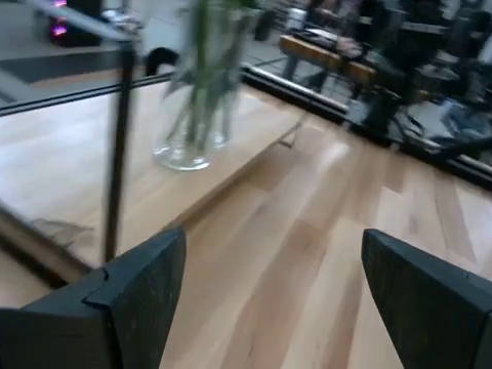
Does the end effector need a leftward or rightward shift to align with the vase at (200, 97)?
Going by the photo, left.
What is the depth gap between the gripper fingertips and the vase at (200, 97), along the approach direction only?
9 in ahead.
